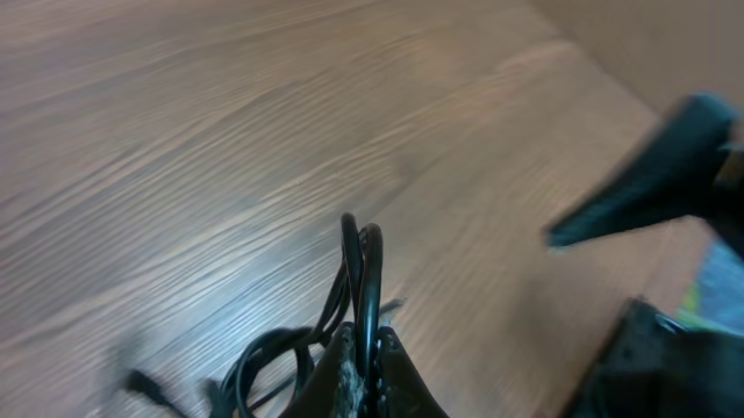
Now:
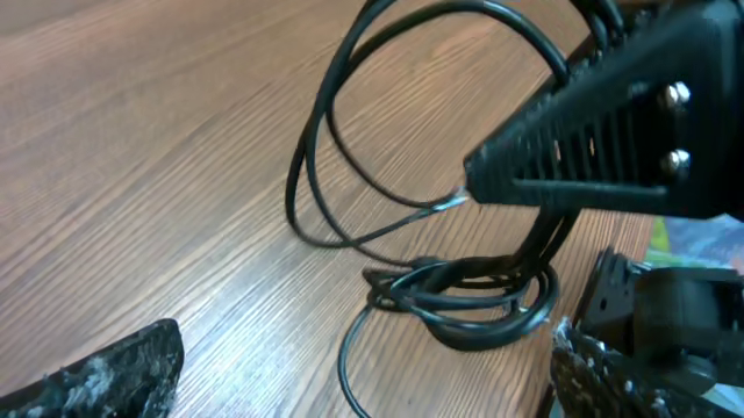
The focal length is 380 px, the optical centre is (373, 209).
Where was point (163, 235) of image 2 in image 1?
[205, 196]
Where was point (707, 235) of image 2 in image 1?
[737, 303]
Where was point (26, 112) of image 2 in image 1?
[100, 54]
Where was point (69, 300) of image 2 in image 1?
[109, 241]
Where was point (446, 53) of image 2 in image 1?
[509, 70]
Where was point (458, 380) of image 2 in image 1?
[464, 398]
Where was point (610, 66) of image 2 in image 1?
moved
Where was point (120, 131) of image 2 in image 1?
[182, 89]
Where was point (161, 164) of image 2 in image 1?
[215, 127]
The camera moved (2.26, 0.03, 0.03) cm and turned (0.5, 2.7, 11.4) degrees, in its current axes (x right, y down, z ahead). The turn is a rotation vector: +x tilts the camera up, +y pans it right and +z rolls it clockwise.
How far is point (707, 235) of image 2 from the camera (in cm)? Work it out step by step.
In image 1: (737, 303)
Lens distortion: small
With the camera's turn undone = (737, 303) rotated by (-0.5, -2.7, -11.4) degrees = (716, 233)
Parallax in x = 716 − 707 = 9 px, too small to triangulate
Depth by eye ≈ 82.1 cm
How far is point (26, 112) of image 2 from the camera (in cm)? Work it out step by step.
In image 1: (100, 54)
Lens distortion: small
With the camera's turn undone = (100, 54) rotated by (-0.5, -2.7, -11.4) degrees = (47, 113)
Parallax in x = 47 − 26 = 21 px
Pixels from centre = 47 − 373 = -326 px
Depth = (focal length × move right − pixels from centre × move ahead) / parallax = (380 × 2.26 − (-326) × 0.03) / 21 = (858.8 − (-9.78)) / 21 = 868.58 / 21 = 41.4 cm
